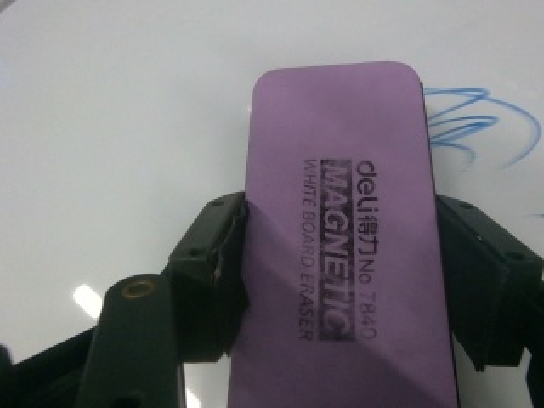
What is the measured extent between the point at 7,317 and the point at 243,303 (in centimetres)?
10.0

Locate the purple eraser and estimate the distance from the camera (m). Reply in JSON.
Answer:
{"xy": [349, 247], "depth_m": 0.081}

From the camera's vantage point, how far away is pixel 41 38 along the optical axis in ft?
0.59

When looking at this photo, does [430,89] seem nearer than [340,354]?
No

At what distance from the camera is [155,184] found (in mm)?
140

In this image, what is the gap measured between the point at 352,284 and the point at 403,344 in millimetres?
16

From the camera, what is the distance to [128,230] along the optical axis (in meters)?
0.14

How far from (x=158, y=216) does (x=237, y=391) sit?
2.96 inches

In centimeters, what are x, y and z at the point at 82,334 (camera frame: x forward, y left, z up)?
(6.7, 3.3, -2.3)

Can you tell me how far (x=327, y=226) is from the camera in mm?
84

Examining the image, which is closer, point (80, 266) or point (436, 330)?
point (436, 330)

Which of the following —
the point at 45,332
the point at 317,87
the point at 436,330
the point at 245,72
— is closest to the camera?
the point at 436,330

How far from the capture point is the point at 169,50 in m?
0.16

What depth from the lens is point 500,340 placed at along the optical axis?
0.221 ft

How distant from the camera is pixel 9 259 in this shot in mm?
141

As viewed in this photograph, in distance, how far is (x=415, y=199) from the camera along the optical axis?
82 mm

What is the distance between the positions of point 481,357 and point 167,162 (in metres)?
0.12

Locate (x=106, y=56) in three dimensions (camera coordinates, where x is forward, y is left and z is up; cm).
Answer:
(16.8, 7.3, 6.5)
